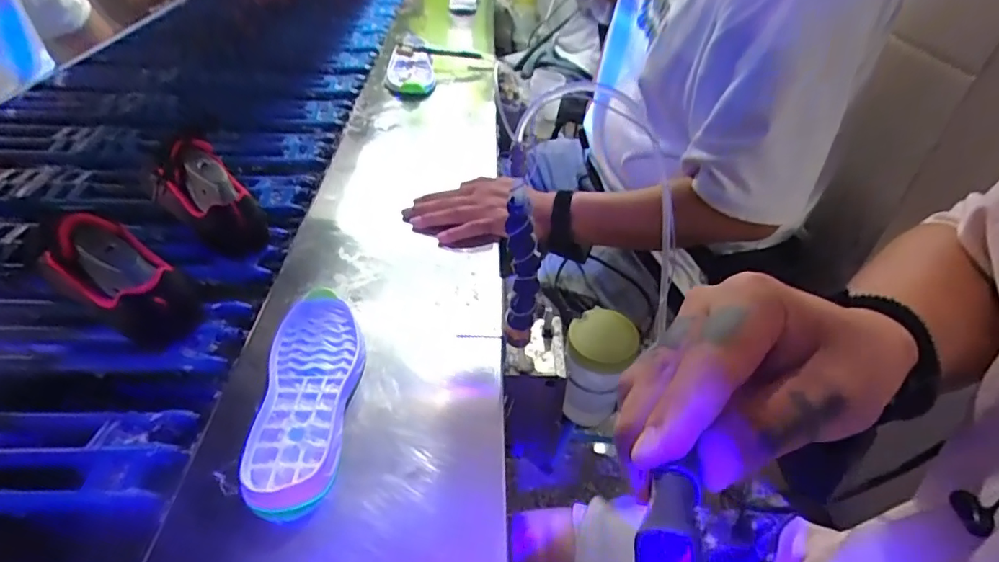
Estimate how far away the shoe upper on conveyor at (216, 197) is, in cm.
64.0
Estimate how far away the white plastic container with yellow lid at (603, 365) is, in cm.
60.3
